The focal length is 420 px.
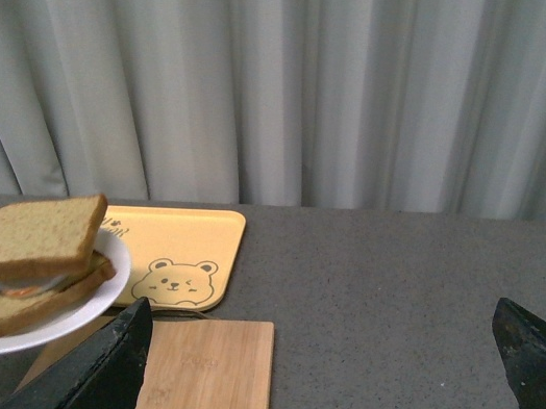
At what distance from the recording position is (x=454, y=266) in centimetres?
56.2

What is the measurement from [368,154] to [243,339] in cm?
38.5

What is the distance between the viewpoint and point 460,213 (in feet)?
2.447

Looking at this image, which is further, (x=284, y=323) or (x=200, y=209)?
(x=200, y=209)

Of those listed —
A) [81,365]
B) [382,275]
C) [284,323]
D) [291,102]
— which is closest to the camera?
[81,365]

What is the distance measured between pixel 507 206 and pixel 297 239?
370 millimetres

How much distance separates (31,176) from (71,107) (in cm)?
15.8

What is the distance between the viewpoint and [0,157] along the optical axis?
0.724 metres

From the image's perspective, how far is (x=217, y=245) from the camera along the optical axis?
0.614 meters

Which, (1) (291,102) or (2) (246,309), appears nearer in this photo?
(2) (246,309)

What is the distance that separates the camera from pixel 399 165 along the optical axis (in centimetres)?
70.7

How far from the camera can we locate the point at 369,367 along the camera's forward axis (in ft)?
1.369

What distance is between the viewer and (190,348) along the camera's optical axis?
0.427 meters

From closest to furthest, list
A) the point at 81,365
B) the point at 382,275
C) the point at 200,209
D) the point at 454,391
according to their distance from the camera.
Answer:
1. the point at 81,365
2. the point at 454,391
3. the point at 382,275
4. the point at 200,209

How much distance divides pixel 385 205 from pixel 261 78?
317 mm

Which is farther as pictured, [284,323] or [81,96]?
[81,96]

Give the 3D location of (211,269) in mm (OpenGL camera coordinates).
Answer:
(-84, -88, -563)

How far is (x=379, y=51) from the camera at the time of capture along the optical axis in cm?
60.4

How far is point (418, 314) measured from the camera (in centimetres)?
48.2

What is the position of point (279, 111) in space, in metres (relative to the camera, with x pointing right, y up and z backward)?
(0.011, 0.143, -0.646)

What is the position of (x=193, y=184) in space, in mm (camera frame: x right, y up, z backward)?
(-137, 34, -718)

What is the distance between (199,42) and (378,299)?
1.406 feet

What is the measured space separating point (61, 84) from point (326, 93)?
1.361 ft
